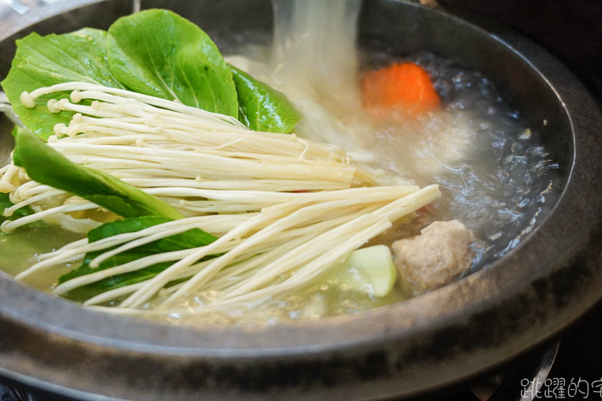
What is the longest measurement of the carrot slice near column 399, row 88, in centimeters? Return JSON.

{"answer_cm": 3.7}

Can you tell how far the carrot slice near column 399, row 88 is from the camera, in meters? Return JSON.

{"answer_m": 0.383}

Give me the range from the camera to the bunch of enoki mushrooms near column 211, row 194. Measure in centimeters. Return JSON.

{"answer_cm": 29.4}

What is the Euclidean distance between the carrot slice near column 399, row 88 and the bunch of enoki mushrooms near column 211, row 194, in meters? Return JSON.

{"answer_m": 0.132}

